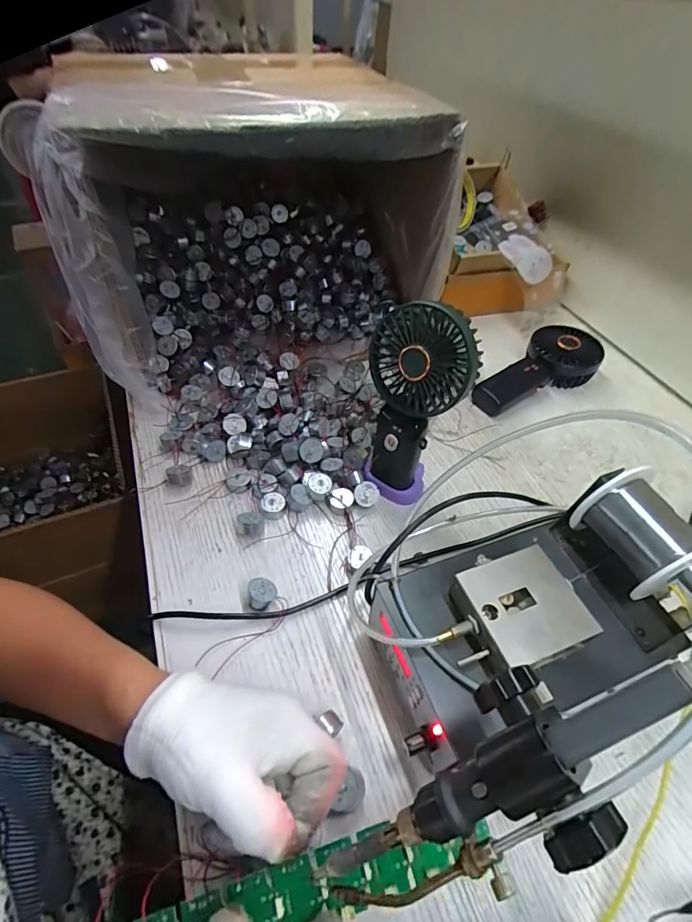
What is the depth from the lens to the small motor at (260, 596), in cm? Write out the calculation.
Edge pixels: (261, 577), (261, 612)
Physical size across the view ≈ 2.8 cm
Apparent size = 612 − 577 = 35 px
Focal length ≈ 450 px
Distance from the camera = focal length × physical size ÷ apparent size = 450 × 2.8 ÷ 35 = 36.0 cm
